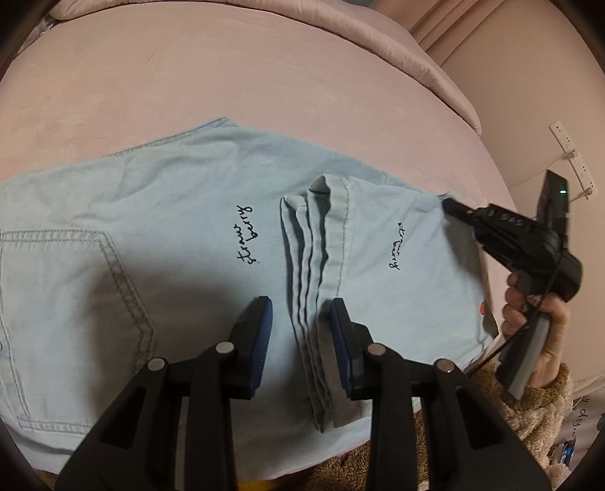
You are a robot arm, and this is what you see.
Is the spot at pixel [125, 363] or the spot at pixel [487, 163] the nearer one? the spot at pixel [125, 363]
Is the spot at pixel [401, 317] or the spot at pixel [257, 322] the nearer one? the spot at pixel [257, 322]
Is the spot at pixel [457, 219] or the spot at pixel [380, 230] the nearer one? the spot at pixel [380, 230]
Estimate the camera's range to the spot at pixel [216, 155]. Answer in inches. 5.1 inches
Using depth, how far is the spot at pixel [125, 363] from the spot at pixel [401, 317], in inches? 6.6 inches
